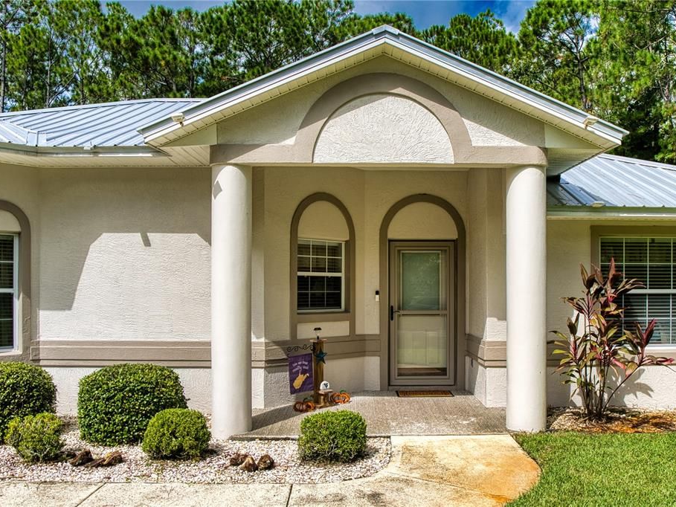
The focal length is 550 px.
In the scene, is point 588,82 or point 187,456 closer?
point 187,456

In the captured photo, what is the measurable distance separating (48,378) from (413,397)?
5.40 meters

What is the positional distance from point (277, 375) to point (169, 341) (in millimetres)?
1738

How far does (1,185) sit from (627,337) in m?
9.32

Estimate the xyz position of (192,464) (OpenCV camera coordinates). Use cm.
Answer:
(-162, 236, 613)

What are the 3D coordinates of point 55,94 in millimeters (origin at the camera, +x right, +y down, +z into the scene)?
(-11598, -6519, 22541)

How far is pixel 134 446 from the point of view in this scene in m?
6.79

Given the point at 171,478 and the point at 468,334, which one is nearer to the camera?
the point at 171,478

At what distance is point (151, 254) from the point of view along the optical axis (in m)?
8.46

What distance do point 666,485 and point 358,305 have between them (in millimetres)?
5149

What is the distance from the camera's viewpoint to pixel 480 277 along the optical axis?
8.73 meters

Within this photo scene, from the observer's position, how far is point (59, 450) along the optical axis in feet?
20.6

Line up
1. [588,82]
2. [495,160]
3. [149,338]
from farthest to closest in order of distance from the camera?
[588,82], [149,338], [495,160]

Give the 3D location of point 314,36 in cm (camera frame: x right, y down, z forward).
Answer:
(-91, -832, 2097)

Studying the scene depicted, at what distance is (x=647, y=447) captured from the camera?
6511 millimetres

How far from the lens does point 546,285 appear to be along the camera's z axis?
24.3ft

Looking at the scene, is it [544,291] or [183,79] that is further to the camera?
[183,79]

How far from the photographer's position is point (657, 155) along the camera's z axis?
19.0 meters

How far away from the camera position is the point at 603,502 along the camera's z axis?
16.4 ft

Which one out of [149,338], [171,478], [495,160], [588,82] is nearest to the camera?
[171,478]

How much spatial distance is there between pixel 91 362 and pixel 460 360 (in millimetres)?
5982

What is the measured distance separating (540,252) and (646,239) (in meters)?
2.78

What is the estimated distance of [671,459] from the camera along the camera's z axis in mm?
6139
